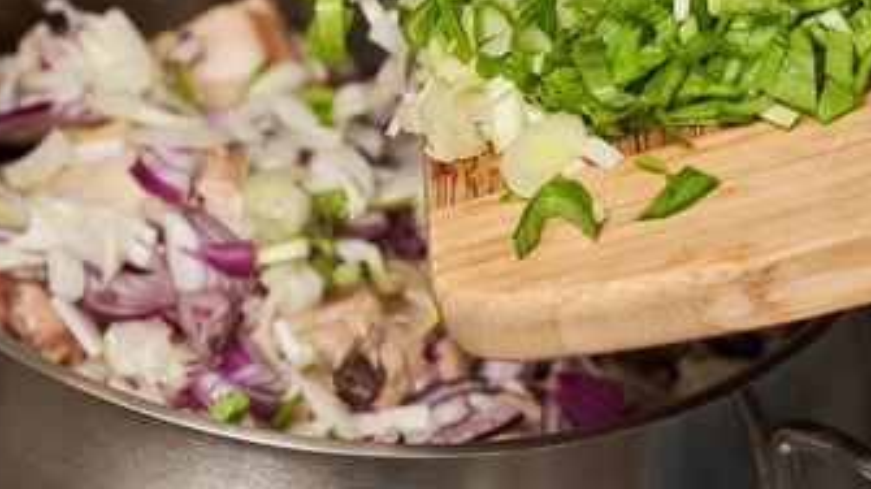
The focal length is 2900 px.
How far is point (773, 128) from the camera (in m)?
0.794
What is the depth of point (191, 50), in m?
0.982
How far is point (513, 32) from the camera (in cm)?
81.5
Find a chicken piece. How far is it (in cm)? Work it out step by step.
Location: (232, 48)
Edge pixels: (191, 87), (276, 6)
Apparent size = √((276 - 191)² + (87 - 6)²) = 117 px
True size ≈ 4.0 cm
Distance from the camera = focal length × true size / apparent size = 2900 × 4.0 / 117 = 99.1 cm
